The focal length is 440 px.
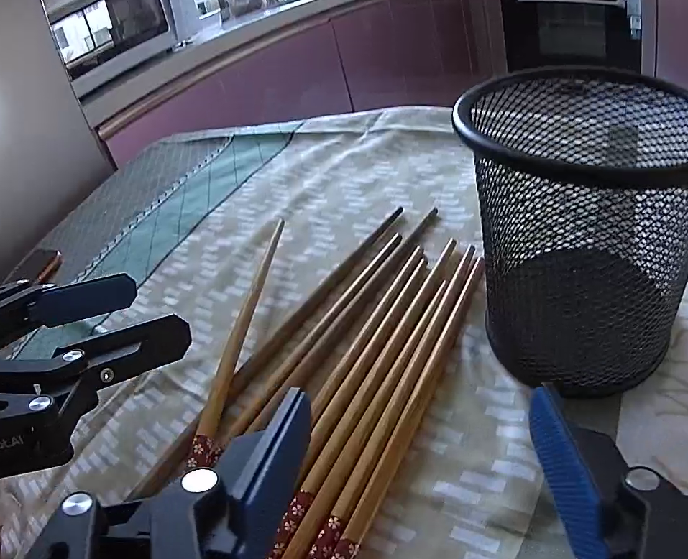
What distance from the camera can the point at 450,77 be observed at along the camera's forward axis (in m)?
1.815

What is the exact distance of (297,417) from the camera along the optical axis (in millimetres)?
107

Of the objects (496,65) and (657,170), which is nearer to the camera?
(657,170)

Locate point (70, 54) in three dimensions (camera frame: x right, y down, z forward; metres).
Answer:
(-0.615, -0.475, 0.732)

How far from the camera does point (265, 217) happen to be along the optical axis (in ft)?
0.998

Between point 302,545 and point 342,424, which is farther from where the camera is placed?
point 342,424

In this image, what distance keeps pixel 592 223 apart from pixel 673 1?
233.8 centimetres

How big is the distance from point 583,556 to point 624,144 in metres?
0.134

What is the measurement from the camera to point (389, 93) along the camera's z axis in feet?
4.596

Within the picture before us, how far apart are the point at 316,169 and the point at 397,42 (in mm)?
1314

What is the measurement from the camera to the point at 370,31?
1247mm

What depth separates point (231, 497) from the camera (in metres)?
0.076

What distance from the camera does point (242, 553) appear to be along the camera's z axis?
6.5 cm

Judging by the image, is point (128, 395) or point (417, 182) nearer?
point (128, 395)

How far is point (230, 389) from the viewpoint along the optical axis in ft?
0.630

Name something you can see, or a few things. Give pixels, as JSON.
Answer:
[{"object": "black mesh cup", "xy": [595, 235]}]

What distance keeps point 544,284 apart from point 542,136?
0.061m

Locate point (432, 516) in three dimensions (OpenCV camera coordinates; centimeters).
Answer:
(2.7, 7.9, 13.0)
